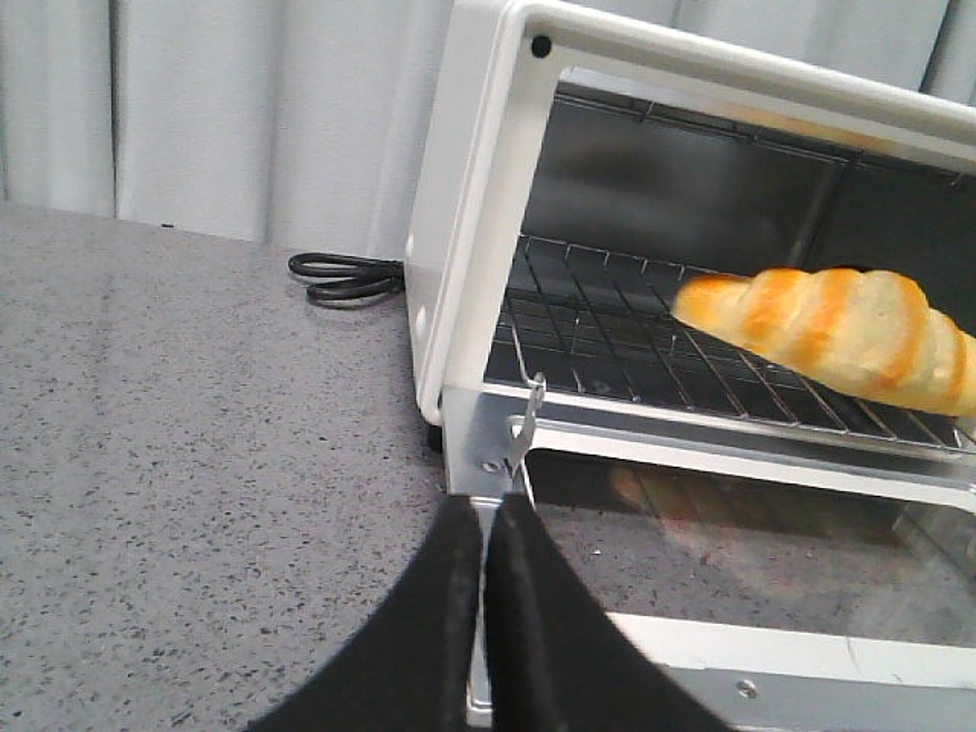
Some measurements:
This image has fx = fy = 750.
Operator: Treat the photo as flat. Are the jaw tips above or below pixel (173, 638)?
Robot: Above
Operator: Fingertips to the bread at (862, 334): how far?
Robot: About 10.5 inches
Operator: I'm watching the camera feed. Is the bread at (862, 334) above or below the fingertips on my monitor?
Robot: Above
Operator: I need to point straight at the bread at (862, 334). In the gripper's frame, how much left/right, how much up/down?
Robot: 6.4 inches to the right, 1.6 inches down
